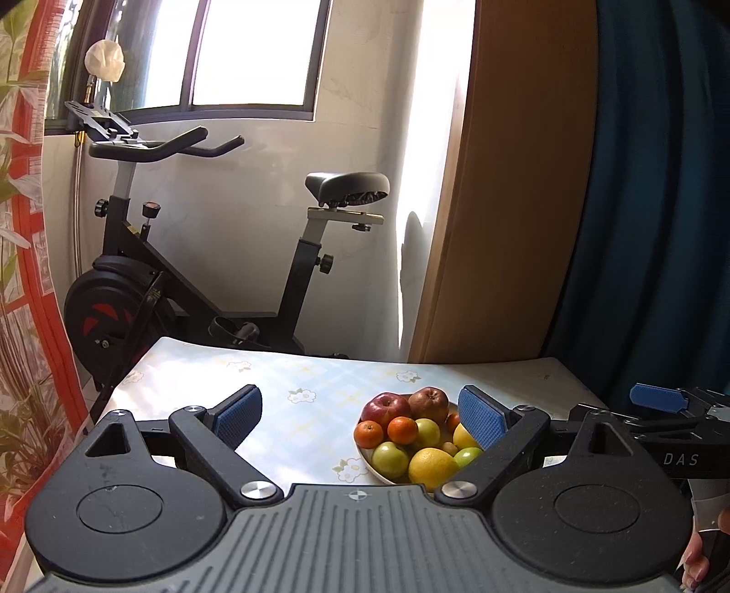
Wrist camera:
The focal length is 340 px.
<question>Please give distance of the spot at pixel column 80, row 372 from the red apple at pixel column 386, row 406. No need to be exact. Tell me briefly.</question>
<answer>Best guess: 1254 mm.</answer>
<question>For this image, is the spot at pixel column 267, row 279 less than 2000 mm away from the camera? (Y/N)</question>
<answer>Y</answer>
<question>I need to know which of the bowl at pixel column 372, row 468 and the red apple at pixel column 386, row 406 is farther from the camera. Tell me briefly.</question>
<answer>The red apple.</answer>
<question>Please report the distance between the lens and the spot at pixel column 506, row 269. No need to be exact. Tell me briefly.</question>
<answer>About 633 mm.</answer>
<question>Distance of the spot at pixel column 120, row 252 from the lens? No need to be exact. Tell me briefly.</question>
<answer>Depth: 815 mm.</answer>
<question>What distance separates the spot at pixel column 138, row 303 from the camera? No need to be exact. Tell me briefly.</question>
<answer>Maybe 853 mm.</answer>
